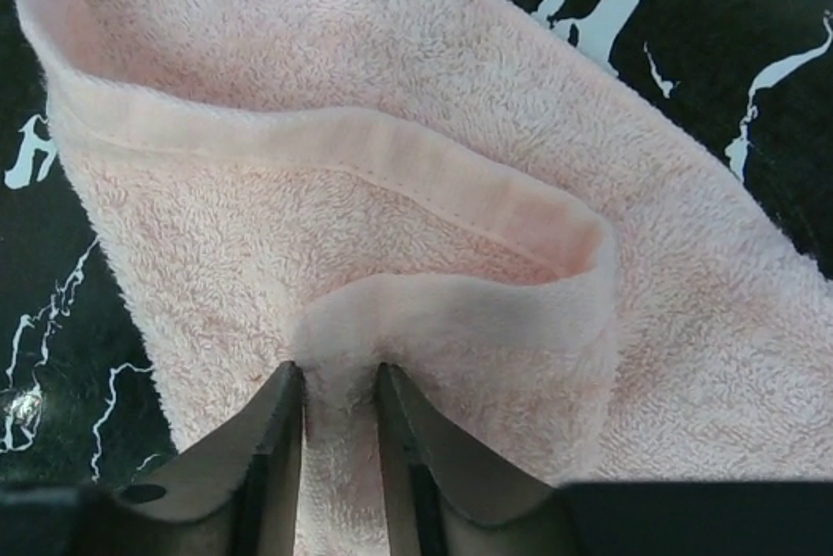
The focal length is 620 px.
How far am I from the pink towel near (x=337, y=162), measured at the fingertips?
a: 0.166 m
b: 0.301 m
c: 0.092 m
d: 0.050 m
d
